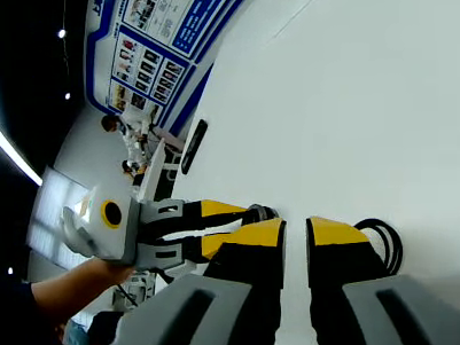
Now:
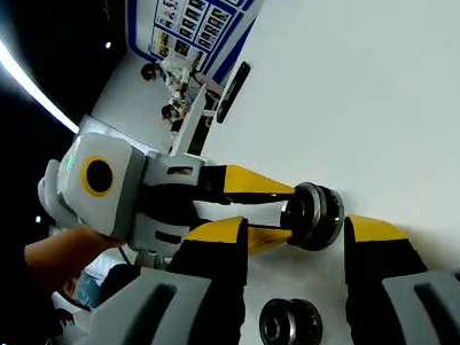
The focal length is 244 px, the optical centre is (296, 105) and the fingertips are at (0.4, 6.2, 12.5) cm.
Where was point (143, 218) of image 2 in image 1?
[144, 246]
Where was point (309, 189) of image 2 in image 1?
[257, 209]
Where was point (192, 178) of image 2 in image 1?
[178, 212]
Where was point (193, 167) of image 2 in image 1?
[177, 205]
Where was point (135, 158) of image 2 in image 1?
[133, 202]
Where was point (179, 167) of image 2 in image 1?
[166, 207]
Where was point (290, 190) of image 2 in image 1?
[244, 210]
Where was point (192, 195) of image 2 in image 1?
[178, 226]
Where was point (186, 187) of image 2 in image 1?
[174, 219]
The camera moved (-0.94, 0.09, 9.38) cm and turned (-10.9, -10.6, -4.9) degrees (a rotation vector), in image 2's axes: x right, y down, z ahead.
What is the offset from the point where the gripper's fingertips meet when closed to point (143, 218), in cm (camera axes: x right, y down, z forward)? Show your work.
Match in image 1: (144, 246)
Lens distortion: too large to triangulate
Estimated depth ≈ 13.7 cm
Right of the camera ≈ -11.0 cm
Down from the camera ≈ 8.2 cm
Offset = (right, down, depth) - fingertips = (-11.0, 8.2, 13.7) - (0.4, 6.2, 12.5) = (-11.4, 2.0, 1.2) cm
Would closing now pinch that exact spot? no
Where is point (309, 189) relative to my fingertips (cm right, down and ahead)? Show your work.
Match in image 1: (257, 209)
Lens distortion: too large to triangulate
Estimated depth ≈ 13.9 cm
Right of the camera ≈ 0.8 cm
Down from the camera ≈ 5.0 cm
Offset = (right, down, depth) - fingertips = (0.8, 5.0, 13.9) - (0.4, 6.2, 12.5) = (0.4, -1.2, 1.4) cm
Would closing now pinch that exact spot? maybe
